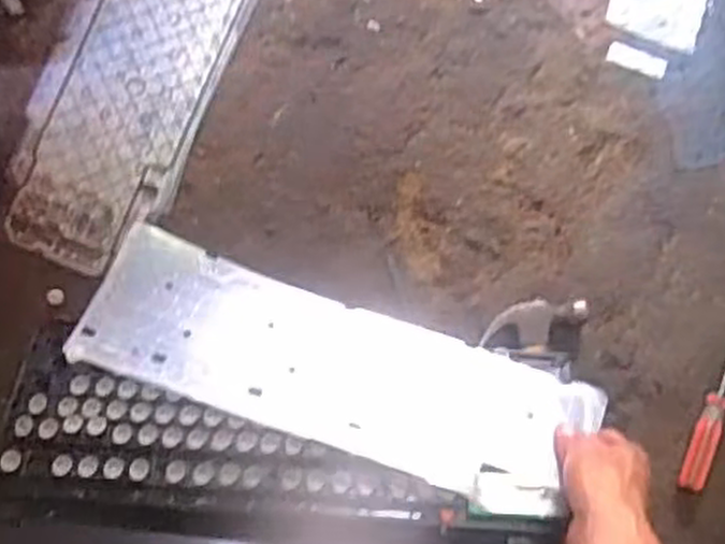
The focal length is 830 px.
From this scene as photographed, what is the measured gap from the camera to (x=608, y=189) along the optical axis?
2.483ft

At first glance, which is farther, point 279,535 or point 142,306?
point 142,306

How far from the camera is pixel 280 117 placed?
2.426 ft

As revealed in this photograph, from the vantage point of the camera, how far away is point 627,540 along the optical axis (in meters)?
0.49

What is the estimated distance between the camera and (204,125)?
73.7 cm

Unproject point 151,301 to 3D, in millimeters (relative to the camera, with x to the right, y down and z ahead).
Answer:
(-178, 25, 709)

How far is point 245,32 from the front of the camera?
0.75 meters

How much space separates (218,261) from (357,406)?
180mm

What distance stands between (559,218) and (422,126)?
0.15 m

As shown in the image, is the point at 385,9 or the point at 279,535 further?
the point at 385,9

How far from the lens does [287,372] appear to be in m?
0.68

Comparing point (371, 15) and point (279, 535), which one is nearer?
point (279, 535)

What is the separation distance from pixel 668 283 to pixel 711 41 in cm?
23.6

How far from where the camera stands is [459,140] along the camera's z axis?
75.6cm

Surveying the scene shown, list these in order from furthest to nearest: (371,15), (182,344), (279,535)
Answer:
(371,15), (182,344), (279,535)

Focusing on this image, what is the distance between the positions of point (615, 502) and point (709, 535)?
0.838 ft

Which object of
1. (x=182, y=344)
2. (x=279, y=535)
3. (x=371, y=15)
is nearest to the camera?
(x=279, y=535)

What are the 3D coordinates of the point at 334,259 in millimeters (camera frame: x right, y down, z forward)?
(-25, -11, 735)

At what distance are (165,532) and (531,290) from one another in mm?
367

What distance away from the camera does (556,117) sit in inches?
29.91

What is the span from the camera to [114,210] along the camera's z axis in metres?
0.72

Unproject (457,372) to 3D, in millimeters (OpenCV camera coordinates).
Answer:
(78, 83, 680)

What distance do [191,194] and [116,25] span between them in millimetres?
163
